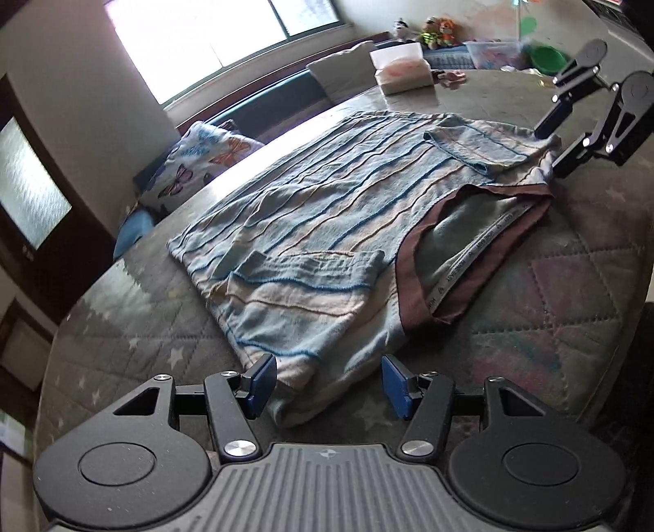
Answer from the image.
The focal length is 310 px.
nearest to cam (the quilted table seen at column 572, row 295|the tissue box seen at column 403, row 66): the quilted table
d(the striped shirt seen at column 327, row 213, the tissue box seen at column 403, row 66): 495 millimeters
true distance the quilted table seen at column 572, row 295 to the spot at column 366, row 172: 268 millimeters
the spot at column 298, row 204 distance from the spot at column 436, row 264: 208 millimeters
the striped shirt seen at column 327, row 213 camera depth: 312 millimeters
distance from the spot at column 143, row 324 to the spot at column 128, row 259: 292 millimeters
